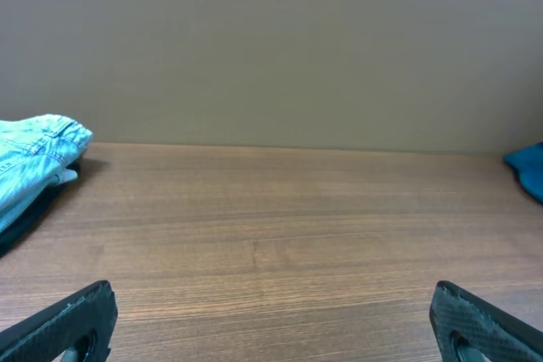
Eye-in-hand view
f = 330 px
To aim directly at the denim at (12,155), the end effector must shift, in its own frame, down.
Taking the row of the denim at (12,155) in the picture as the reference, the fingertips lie below it.
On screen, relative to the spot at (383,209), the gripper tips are lower.
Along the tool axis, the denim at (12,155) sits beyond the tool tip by 11.2in.
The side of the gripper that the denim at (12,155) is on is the left.
